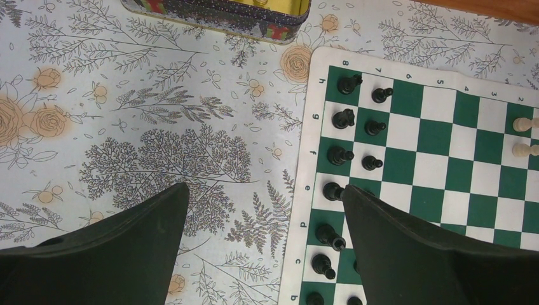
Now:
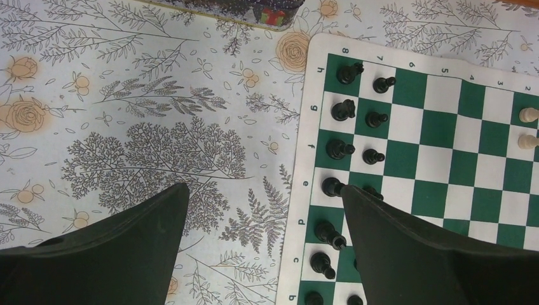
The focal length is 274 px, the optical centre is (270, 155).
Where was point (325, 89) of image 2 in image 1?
[326, 99]
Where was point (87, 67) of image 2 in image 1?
[105, 77]
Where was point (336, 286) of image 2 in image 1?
[336, 287]
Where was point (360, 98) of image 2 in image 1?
[359, 108]
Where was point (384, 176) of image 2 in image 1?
[382, 182]
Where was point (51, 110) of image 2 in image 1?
[72, 117]
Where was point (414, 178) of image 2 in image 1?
[411, 184]
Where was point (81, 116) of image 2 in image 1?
[98, 122]
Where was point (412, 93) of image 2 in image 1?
[409, 103]
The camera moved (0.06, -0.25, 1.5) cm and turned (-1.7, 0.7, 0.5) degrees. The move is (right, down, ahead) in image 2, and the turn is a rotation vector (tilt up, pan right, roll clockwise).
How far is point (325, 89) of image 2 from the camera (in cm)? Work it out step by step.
Match in image 1: (326, 99)
Lens distortion: small
Corrected for the turn = (326, 99) rotated by (1.7, -0.7, -0.5) degrees = (322, 90)
Parallax in x = 322 − 325 = -3 px, too small to triangulate
Depth by eye ≈ 26.5 cm
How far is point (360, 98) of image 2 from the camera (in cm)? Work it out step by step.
Match in image 1: (359, 108)
Lens distortion: small
Corrected for the turn = (359, 108) rotated by (1.7, -0.7, -0.5) degrees = (355, 99)
Parallax in x = 355 − 360 = -5 px, too small to triangulate
Depth by eye ≈ 27.1 cm
